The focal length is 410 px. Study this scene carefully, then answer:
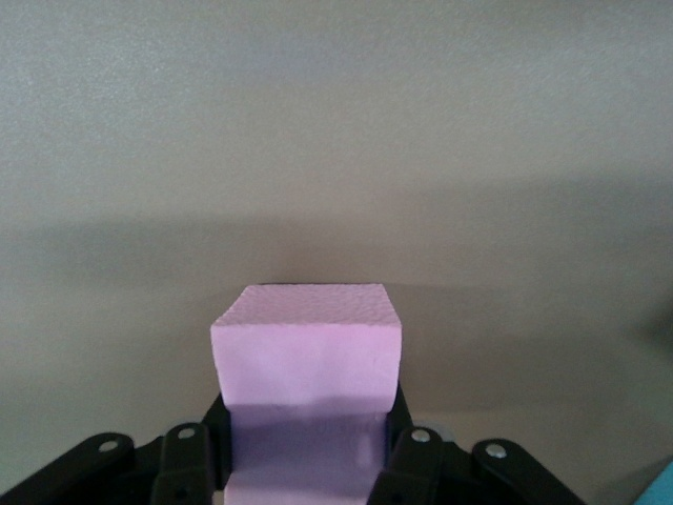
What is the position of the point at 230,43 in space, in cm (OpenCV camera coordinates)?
(-4.1, -8.0, 15.1)

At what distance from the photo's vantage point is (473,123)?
156mm

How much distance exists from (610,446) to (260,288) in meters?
0.19

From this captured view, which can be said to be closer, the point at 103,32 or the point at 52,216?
the point at 103,32

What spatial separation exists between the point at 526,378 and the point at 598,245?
68 millimetres

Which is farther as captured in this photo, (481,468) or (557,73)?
(557,73)

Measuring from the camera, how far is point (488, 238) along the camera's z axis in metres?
0.17

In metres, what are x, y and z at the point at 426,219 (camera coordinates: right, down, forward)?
(0.036, -0.015, 0.167)

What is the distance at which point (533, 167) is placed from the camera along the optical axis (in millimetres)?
160

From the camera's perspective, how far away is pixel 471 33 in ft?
0.48

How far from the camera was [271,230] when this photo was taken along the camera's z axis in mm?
171

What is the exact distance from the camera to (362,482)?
13.9 cm

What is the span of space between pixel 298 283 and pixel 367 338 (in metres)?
0.06

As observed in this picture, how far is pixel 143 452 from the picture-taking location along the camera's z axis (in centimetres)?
11.3

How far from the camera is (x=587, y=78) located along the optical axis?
0.494 ft

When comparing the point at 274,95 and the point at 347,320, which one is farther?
the point at 274,95

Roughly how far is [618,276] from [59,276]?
244 millimetres

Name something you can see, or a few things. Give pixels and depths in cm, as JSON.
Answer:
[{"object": "held pink block", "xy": [307, 354], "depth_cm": 12.6}]
